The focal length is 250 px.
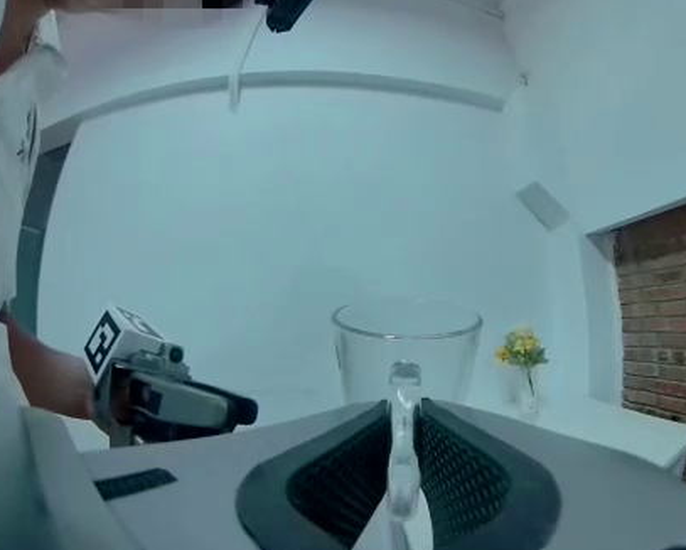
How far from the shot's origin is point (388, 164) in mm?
937

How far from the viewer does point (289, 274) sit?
0.889 metres

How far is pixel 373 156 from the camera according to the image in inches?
37.12

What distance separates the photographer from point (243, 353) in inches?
33.78

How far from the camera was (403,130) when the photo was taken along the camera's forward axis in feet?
3.145

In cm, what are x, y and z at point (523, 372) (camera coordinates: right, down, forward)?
(55.9, 32.2, 64.7)

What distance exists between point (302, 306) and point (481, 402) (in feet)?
2.450

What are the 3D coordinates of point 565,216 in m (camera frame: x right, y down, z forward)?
(0.878, -0.239, 0.752)

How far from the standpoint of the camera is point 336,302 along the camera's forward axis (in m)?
0.873

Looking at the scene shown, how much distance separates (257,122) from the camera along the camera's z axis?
975 mm

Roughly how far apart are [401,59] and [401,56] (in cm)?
2.8

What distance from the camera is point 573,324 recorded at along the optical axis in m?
0.730

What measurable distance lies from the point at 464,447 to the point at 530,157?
3.739 ft

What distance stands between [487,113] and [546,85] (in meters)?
0.342

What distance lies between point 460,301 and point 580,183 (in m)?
0.709

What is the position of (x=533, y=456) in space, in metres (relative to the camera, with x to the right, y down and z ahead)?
(0.052, 0.055, 0.051)

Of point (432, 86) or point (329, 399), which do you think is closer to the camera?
point (329, 399)

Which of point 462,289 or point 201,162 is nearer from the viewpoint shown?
point 462,289

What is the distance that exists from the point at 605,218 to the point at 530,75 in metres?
0.908

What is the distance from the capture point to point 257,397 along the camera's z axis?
83.7 cm
